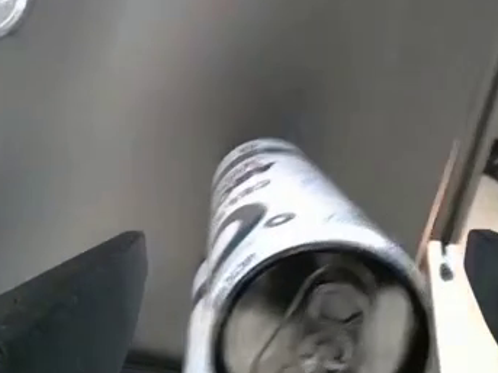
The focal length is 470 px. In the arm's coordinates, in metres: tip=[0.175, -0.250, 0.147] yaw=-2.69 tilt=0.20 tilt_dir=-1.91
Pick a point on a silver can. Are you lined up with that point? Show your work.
Silver can: at (311, 304)
Where the gripper would land: (305, 252)
Offset right in the picture ≈ 0.000 m
Offset up in the picture ≈ -0.010 m
Picture right, in the arm's axes = (cos(yaw), sin(yaw)) = (cos(-2.69), sin(-2.69)) = (-0.900, -0.436)
Picture up, in the arm's axes = (-sin(yaw), cos(yaw)) = (0.436, -0.900)
Move = offset right × picture right + offset up × picture up = 0.000 × (-0.900, -0.436) + (-0.010) × (0.436, -0.900) = (-0.004, 0.009) m
New position = tip + move = (0.175, -0.250) + (-0.004, 0.009) = (0.171, -0.241) m
Length of the move = √((-0.004)² + 0.009²) = 0.010 m
Lined up (within 0.02 m)? 0.010 < 0.02, so yes
